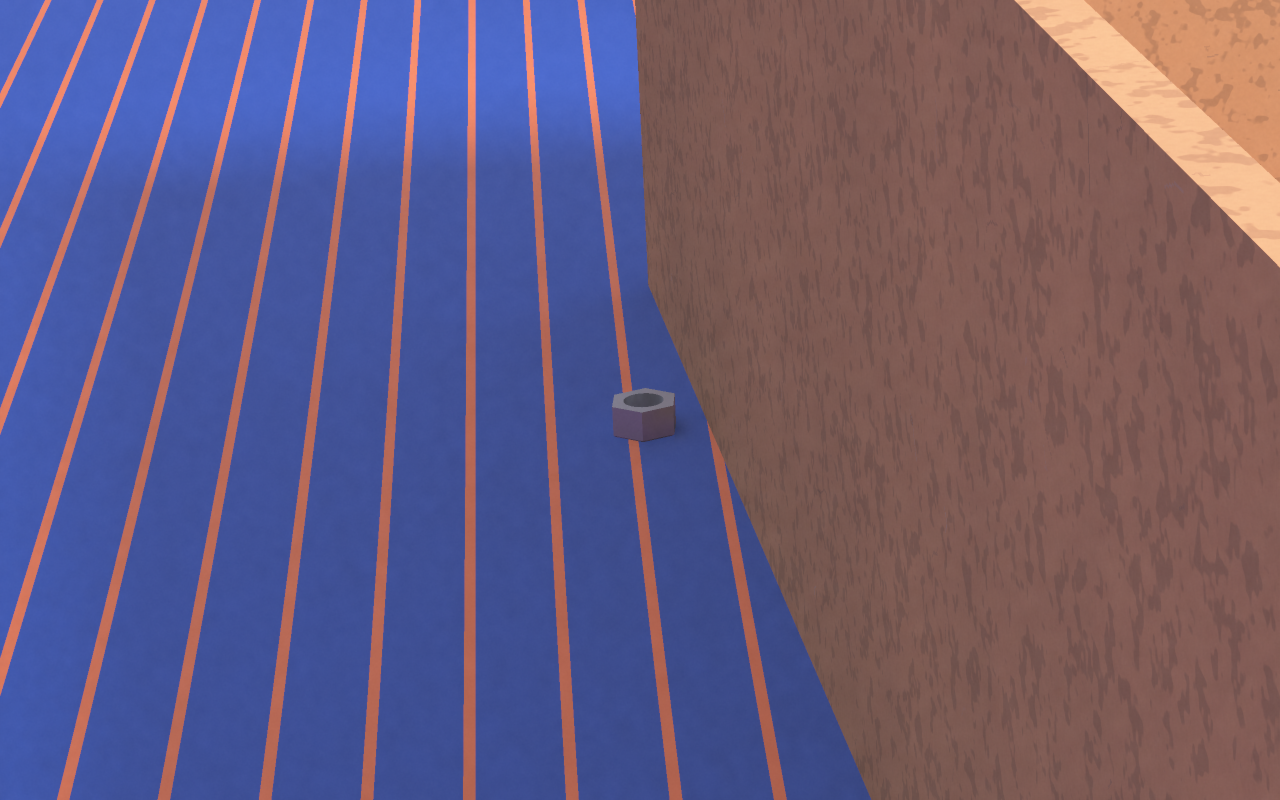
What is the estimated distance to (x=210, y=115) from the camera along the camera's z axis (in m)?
0.746

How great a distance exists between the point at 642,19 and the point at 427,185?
0.102m

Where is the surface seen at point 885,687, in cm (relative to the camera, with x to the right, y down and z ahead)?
(2.9, 3.4, 41.7)

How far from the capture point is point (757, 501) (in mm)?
511

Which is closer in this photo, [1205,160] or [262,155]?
[1205,160]

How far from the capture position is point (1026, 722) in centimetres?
33.9

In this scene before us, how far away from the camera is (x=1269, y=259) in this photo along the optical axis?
0.804ft

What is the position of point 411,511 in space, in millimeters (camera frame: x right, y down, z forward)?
(-34, 17, 530)

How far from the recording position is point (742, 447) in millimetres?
522

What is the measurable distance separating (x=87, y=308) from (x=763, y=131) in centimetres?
19.3

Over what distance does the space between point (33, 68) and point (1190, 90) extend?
0.947 ft

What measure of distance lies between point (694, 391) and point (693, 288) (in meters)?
0.019

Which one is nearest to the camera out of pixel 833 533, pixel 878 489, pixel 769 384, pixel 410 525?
pixel 878 489

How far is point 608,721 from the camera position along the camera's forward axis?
1.503ft

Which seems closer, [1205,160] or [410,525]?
[1205,160]

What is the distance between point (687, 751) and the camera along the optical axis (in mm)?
449

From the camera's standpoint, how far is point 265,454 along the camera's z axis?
555 mm

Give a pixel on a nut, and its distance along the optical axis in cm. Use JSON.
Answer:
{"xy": [644, 415], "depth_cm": 55.1}
